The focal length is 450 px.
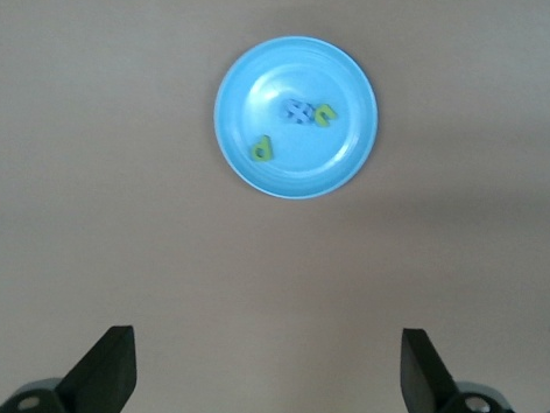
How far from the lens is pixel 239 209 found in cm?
60.9

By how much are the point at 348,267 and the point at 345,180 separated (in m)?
0.129

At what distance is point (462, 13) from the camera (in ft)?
1.737

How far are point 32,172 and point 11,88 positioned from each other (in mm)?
111

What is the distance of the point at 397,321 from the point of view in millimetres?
633

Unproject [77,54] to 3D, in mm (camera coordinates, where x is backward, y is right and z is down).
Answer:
(-573, -250, -193)

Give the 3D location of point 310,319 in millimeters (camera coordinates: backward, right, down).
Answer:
(-641, 51, 157)

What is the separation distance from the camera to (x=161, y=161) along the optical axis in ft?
1.969

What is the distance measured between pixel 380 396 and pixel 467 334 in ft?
0.510

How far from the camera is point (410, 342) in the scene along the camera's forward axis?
0.140m

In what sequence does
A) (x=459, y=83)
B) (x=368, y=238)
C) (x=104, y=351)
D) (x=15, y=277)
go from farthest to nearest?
(x=15, y=277), (x=368, y=238), (x=459, y=83), (x=104, y=351)

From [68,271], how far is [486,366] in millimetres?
608

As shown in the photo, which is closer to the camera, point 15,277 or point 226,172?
point 226,172

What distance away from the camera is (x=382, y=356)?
647 millimetres

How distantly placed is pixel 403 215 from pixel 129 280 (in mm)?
387

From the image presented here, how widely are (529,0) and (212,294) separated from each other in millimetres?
557

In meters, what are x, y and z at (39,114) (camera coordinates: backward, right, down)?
(-0.596, -0.308, -0.120)

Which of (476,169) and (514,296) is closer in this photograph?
(476,169)

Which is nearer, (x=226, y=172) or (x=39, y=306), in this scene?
(x=226, y=172)

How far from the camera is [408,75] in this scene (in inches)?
21.74

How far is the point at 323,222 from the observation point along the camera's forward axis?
23.84 inches

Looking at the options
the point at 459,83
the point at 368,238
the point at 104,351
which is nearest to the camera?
the point at 104,351

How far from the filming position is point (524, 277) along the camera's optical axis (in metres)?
0.605
